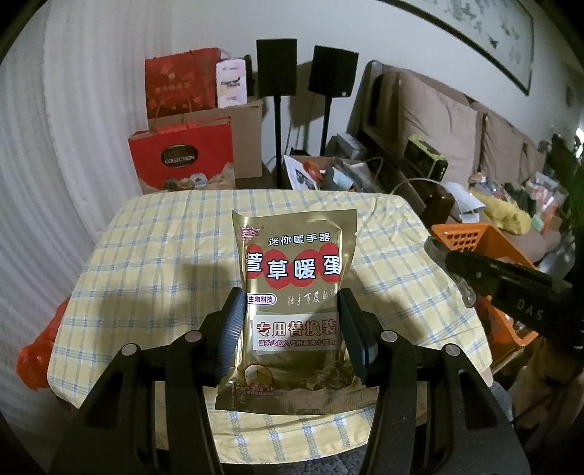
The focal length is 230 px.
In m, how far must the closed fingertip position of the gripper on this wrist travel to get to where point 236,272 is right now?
0.156

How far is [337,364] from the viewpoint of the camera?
0.097 m

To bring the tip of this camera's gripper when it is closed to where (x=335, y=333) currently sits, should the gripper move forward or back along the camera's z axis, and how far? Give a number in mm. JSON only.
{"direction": "back", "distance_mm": 26}

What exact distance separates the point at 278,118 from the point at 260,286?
0.862 m

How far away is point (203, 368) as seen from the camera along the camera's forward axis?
0.064 m

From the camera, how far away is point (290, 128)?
1.056 meters

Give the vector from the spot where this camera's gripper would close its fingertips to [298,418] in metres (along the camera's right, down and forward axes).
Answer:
(0.007, 0.127, 0.021)

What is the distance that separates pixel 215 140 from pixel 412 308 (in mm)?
608

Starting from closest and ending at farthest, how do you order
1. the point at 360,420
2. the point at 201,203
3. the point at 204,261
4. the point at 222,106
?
the point at 360,420 → the point at 204,261 → the point at 201,203 → the point at 222,106

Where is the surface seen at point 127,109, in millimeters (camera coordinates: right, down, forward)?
(-475, -368, 452)

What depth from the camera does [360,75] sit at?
0.882 metres

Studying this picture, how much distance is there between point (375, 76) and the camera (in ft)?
2.771

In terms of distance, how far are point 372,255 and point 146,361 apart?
0.299 metres

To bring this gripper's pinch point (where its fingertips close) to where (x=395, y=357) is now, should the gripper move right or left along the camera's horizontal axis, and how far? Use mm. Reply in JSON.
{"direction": "right", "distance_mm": 37}

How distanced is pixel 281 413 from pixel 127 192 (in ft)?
1.851

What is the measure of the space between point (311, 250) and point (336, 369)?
0.066 meters

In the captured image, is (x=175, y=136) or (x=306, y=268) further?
(x=175, y=136)

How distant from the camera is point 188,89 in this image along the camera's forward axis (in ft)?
1.716

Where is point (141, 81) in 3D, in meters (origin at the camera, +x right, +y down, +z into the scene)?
(-0.442, -0.456, 0.443)

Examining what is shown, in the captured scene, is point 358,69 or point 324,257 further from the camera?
point 358,69

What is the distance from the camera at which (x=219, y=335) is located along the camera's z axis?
0.258 ft

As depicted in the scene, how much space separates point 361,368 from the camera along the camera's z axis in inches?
2.70

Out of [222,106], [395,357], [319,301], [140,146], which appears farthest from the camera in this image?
[222,106]

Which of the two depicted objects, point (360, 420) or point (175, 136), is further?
point (175, 136)

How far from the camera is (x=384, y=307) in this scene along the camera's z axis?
0.805 ft

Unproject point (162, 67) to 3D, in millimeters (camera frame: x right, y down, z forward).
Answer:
(-378, -497, 450)

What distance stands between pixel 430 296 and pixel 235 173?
691 millimetres
